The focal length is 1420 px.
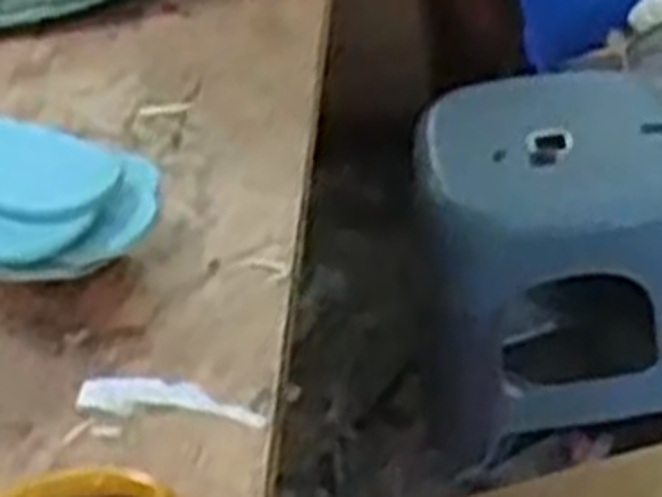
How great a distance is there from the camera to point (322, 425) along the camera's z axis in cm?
147.9

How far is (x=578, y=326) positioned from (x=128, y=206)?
1.00 meters

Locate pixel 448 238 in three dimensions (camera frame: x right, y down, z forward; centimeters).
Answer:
(11.3, -1.0, 137.7)

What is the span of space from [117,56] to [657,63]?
1082 mm

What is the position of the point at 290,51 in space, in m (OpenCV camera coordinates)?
(-0.018, -0.096, 0.722)

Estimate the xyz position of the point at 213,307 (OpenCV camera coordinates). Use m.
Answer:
(-0.045, 0.023, 0.580)

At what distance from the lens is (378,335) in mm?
1615

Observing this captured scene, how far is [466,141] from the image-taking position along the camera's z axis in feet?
4.50

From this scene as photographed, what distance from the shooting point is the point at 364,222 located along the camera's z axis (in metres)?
1.69

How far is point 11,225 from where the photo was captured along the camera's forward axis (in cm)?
57.9

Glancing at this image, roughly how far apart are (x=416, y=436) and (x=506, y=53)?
571mm

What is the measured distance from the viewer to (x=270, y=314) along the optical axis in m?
0.57

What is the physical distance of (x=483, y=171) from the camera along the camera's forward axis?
1334 millimetres

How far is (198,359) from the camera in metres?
0.56

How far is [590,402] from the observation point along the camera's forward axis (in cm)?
138.6

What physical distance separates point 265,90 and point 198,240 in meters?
0.11

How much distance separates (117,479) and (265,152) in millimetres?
210
